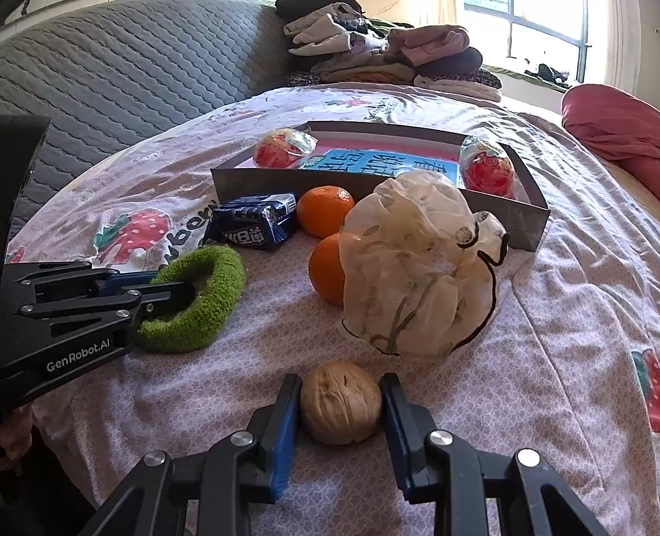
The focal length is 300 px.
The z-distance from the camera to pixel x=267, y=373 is 5.0 inches.
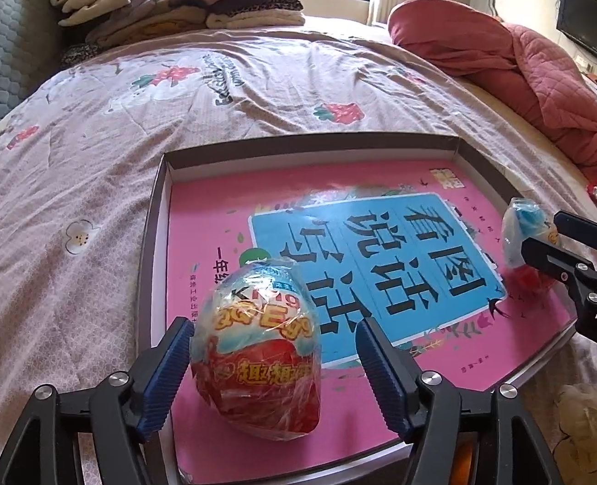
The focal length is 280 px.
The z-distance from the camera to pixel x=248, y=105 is 12.0 inches.
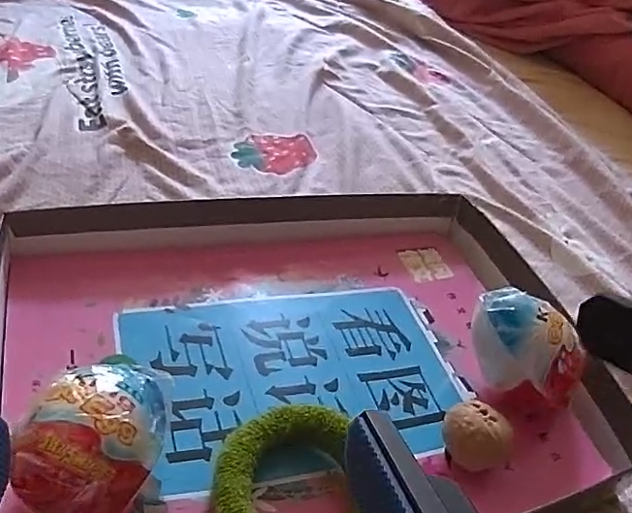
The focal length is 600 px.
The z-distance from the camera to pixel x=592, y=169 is 21.2 inches.
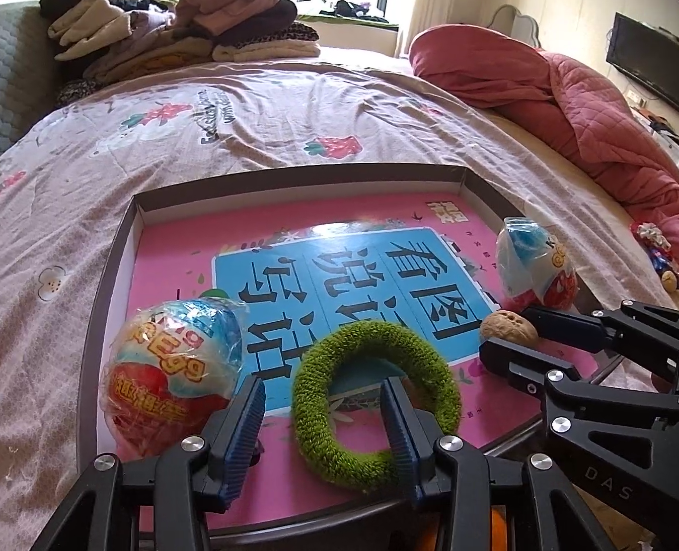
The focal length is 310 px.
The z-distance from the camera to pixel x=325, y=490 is 4.2 inches.
